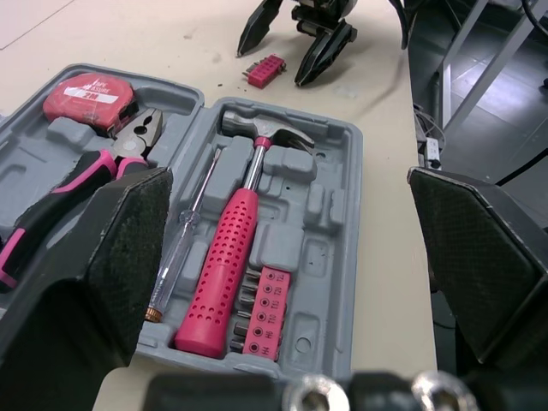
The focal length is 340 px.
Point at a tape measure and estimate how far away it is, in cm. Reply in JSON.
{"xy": [98, 100], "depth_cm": 23.9}
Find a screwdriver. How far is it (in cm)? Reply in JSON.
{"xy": [172, 265], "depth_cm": 18.4}
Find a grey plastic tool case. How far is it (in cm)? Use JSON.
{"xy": [309, 193], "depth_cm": 22.8}
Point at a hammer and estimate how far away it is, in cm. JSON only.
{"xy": [200, 336], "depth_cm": 15.5}
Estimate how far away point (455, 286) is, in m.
0.074
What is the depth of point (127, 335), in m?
0.066
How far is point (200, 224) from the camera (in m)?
0.211
